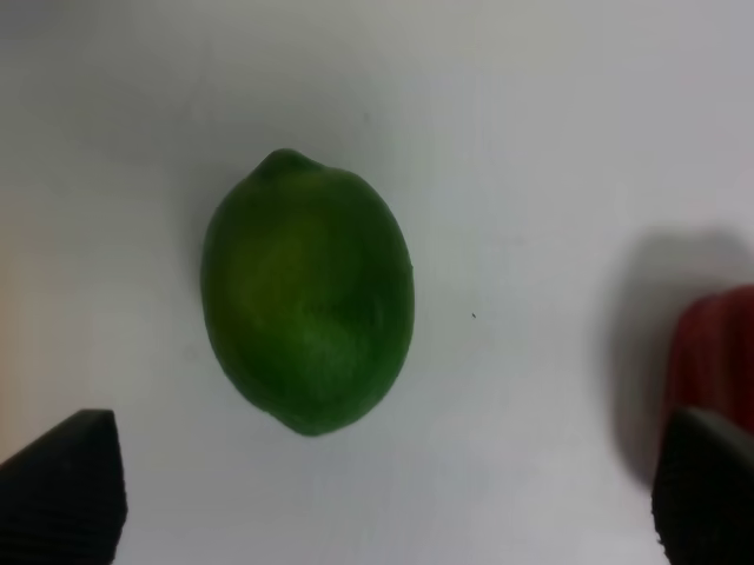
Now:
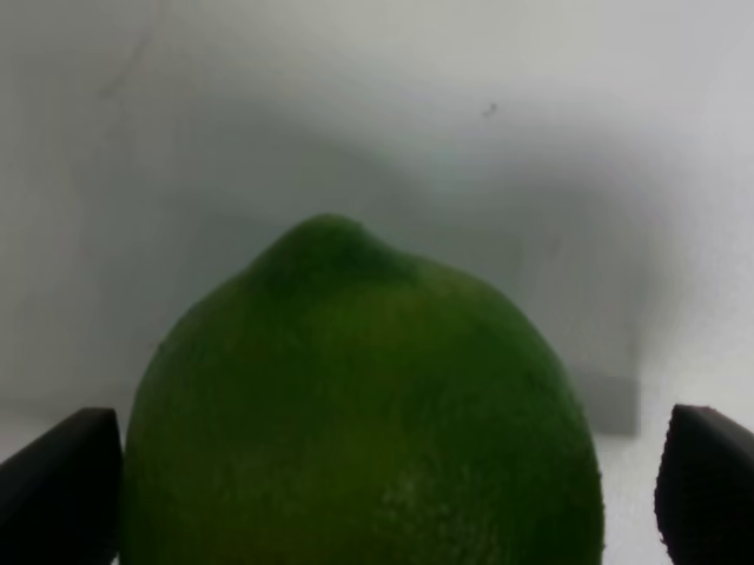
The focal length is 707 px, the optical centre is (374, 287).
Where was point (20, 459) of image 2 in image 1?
on the gripper
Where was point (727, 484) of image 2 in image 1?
on the gripper
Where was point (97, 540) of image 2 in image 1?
on the gripper
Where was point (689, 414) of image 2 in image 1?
on the gripper
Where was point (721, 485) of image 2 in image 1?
on the gripper
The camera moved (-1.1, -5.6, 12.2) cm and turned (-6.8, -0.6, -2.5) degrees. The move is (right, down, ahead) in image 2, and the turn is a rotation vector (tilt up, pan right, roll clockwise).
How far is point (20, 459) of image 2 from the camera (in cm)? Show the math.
Same point in image 1: it moves with the camera, so can't triangulate
Estimated depth ≈ 9.7 cm
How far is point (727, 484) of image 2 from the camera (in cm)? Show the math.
Same point in image 1: it moves with the camera, so can't triangulate
Estimated depth ≈ 10.2 cm
